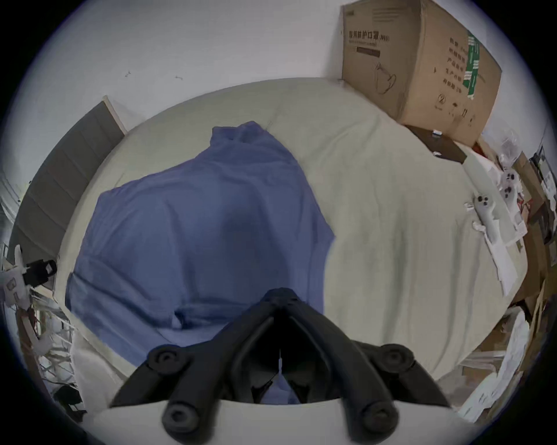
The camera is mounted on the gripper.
1. What is the depth value of the surface at (240,178), in inches? Number only.
10.3
2. Distance of the surface at (381,215) relative to the surface at (157,199), in inches? Number only.
15.5
3. If you measured from the camera, would the surface at (157,143) or the surface at (202,160) be closer?
surface at (202,160)
